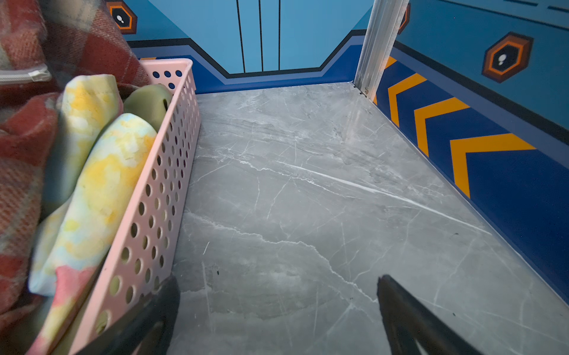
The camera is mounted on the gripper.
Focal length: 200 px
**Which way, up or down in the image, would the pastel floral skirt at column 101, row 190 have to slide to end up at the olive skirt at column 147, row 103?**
Up.

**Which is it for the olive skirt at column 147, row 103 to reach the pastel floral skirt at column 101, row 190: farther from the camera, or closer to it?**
Closer.

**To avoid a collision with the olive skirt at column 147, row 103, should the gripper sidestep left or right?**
Right.

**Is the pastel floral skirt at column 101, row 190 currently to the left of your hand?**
Yep.

